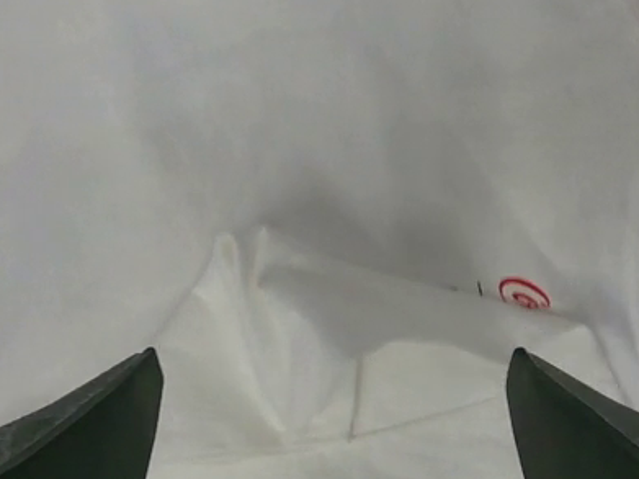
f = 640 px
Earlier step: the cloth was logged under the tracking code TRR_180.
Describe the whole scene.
White, wrinkled cloth or similar soft material fills the view, with folds and a seam-like line near the bottom. A small red spiral-like mark is visible on the right. Two dark gripper fingers reach in from the lower left and lower right corners.
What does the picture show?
A close view of rumpled white fabric with a small red mark on it, seen between two dark gripper fingers.
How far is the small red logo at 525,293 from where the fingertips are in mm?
Approximately 144 millimetres.
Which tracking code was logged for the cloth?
The cloth was logged under the tracking code TRR_180.
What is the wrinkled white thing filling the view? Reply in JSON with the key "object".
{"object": "white fabric"}
